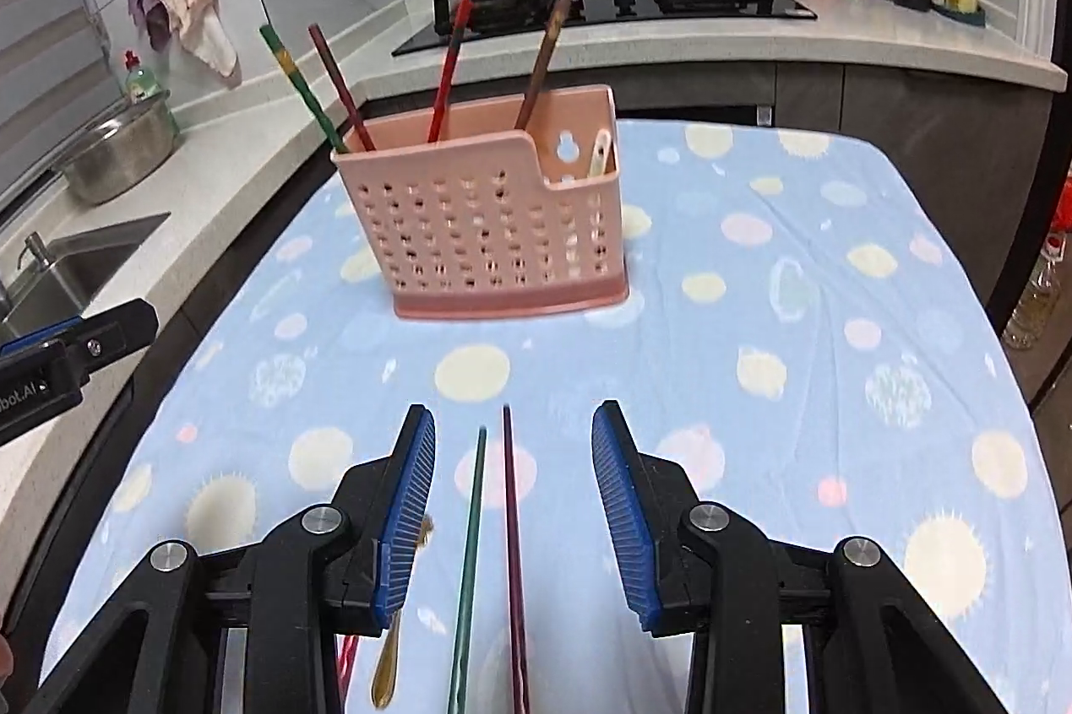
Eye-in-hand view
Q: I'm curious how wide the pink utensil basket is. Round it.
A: 18 centimetres
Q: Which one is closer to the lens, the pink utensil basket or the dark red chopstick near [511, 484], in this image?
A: The dark red chopstick
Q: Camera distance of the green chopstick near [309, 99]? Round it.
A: 31 centimetres
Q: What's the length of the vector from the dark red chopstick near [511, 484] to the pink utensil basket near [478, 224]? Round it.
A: 16 centimetres
